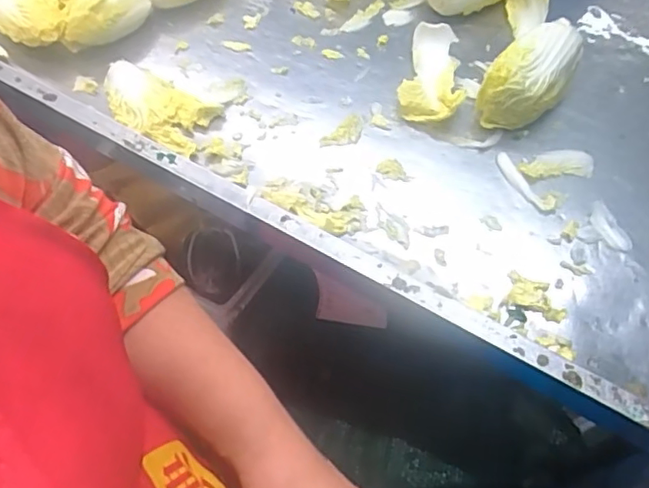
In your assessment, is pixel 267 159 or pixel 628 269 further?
pixel 267 159

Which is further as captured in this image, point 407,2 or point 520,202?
point 407,2

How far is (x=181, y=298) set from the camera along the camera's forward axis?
33.0cm

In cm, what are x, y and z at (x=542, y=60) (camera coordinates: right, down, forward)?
(21.8, -18.4, 55.6)

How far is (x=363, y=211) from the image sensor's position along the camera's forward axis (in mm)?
534

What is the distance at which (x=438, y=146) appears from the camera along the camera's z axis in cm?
58.5

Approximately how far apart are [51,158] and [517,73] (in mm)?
427

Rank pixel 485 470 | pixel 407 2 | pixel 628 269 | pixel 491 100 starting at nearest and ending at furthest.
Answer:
pixel 628 269 → pixel 491 100 → pixel 485 470 → pixel 407 2

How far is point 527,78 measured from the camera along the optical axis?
55.1 centimetres

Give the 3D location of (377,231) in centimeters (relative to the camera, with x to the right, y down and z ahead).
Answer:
(4.9, -1.2, 52.6)

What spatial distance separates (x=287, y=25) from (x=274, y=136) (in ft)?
0.597

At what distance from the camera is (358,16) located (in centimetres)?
68.7

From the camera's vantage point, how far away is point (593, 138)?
58.8 cm

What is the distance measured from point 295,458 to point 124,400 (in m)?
0.109

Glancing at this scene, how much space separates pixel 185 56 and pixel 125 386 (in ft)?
1.668

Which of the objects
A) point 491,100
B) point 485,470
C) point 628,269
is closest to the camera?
point 628,269

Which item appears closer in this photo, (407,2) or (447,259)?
(447,259)

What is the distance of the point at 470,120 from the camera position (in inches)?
23.69

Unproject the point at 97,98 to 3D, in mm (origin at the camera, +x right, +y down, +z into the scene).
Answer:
(-234, -150, 600)

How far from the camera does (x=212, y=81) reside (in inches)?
24.48

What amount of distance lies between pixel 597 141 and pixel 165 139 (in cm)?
44.2

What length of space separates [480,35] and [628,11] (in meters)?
0.198

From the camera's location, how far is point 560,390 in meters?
0.435
